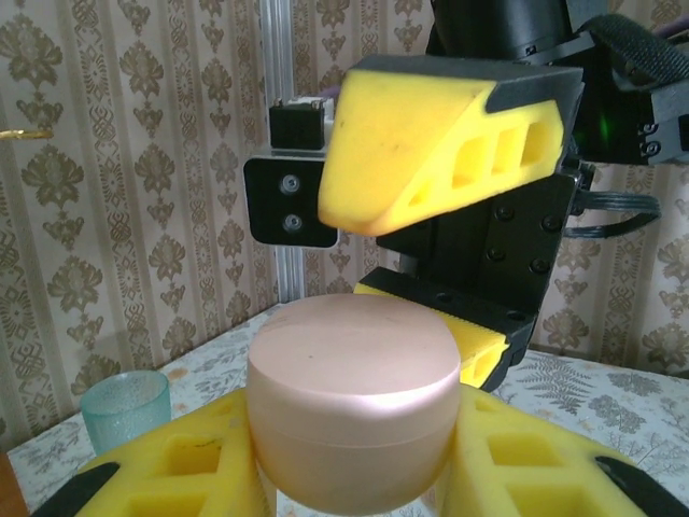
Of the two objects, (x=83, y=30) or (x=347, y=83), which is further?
(x=83, y=30)

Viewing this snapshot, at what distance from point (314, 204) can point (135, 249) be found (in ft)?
1.673

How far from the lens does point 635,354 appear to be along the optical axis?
2.119 feet

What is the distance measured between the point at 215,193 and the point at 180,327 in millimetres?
235

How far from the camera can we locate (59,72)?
0.490 meters

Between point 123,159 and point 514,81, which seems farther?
point 123,159

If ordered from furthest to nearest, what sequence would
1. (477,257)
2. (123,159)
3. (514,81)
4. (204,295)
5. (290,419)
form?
1. (204,295)
2. (123,159)
3. (477,257)
4. (514,81)
5. (290,419)

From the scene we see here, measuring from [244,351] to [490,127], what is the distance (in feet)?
2.154

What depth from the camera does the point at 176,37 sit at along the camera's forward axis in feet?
2.042

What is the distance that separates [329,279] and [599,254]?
0.494 meters

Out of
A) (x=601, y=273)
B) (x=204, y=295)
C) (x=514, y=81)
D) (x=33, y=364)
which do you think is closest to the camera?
(x=514, y=81)

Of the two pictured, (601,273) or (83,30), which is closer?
(83,30)

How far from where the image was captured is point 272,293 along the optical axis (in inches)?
35.29

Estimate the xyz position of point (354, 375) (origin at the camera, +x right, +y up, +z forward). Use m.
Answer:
(0.001, -0.017, 0.063)

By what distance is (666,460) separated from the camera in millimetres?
430

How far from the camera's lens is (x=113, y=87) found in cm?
54.9

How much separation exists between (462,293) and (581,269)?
0.588 meters

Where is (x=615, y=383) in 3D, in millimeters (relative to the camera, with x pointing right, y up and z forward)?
(363, -170, 565)

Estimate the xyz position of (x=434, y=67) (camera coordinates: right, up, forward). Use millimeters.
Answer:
(19, 42, 92)

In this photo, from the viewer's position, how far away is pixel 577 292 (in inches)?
26.10

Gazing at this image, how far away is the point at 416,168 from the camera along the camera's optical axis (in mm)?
76

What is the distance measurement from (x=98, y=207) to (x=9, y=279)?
0.133 m

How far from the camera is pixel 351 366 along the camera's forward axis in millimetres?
65
